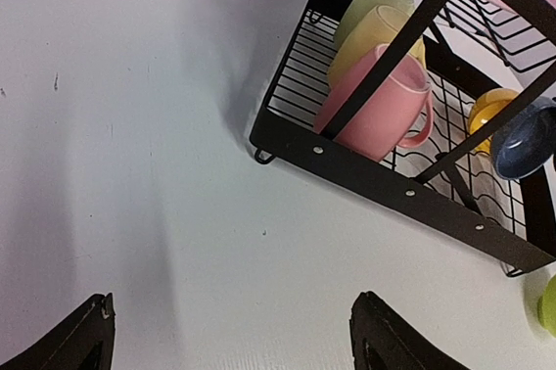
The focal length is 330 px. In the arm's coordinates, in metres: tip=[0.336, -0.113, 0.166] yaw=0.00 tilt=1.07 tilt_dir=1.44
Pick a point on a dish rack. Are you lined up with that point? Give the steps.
Dish rack: pixel (370, 173)
Going straight down, the gripper lands at: (182, 334)
Error right in the image ≈ 0.144 m
Error up in the image ≈ 0.124 m
Image right, in the arm's axes = (cos(yaw), sin(yaw)) = (cos(0.00), sin(0.00)) = (1.000, 0.000)
Image up, in the arm's axes = (-sin(yaw), cos(yaw)) = (0.000, 1.000)
Move = error right × image right + error up × image up = 0.144 × (1.000, 0.000) + 0.124 × (0.000, 1.000) = (0.144, 0.124) m
New position = tip + move = (0.336, -0.113) + (0.144, 0.124) = (0.480, 0.011) m
Distance to move = √(0.144² + 0.124²) = 0.190 m
Lined up (within 0.02 m)? 0.190 ≥ 0.02, so no
